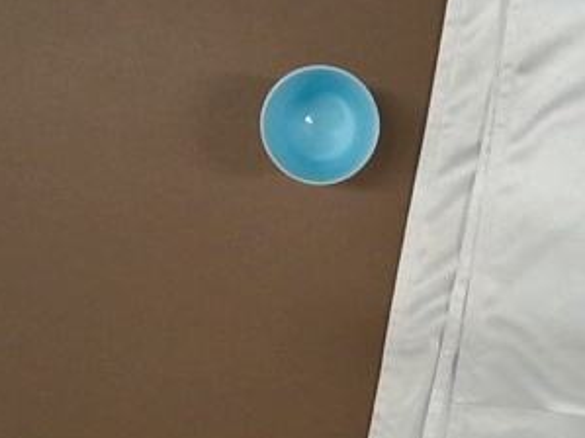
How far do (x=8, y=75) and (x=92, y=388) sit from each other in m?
0.25

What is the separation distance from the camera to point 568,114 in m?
0.56

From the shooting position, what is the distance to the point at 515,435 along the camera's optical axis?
0.58 meters

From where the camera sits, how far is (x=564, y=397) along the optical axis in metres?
0.58

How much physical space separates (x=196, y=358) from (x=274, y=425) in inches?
3.16

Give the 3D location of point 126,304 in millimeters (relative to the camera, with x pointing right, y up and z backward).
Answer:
(-128, -66, -590)

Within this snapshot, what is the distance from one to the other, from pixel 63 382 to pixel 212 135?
0.23m

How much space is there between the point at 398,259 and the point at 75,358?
0.860 feet

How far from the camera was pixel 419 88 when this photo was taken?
56.4 cm

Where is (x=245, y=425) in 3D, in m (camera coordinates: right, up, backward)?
(-0.036, -0.161, -0.595)

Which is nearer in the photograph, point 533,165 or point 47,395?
point 533,165

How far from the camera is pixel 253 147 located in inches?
22.62

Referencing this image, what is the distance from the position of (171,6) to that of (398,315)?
28.9cm

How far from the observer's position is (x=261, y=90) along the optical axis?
57.0 centimetres

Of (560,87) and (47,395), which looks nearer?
(560,87)

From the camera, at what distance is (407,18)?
1.836ft

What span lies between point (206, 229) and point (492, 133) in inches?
8.93

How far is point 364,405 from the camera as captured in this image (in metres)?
0.59

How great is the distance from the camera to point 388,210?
574 mm

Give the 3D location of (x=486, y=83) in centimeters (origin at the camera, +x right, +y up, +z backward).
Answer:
(14.4, 10.1, -55.9)
